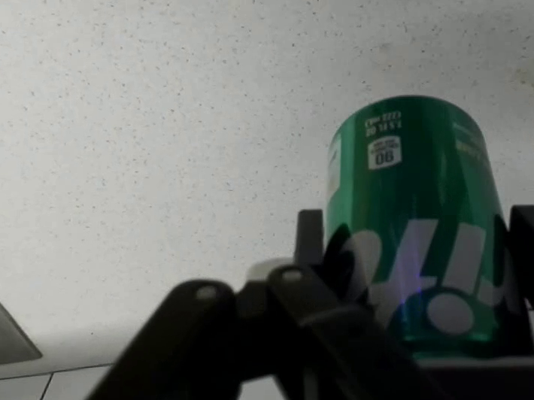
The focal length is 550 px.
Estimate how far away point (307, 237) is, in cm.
14.5
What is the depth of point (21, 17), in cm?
48.3
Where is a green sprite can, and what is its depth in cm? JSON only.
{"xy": [414, 216], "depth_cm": 14.5}
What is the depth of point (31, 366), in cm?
81.1
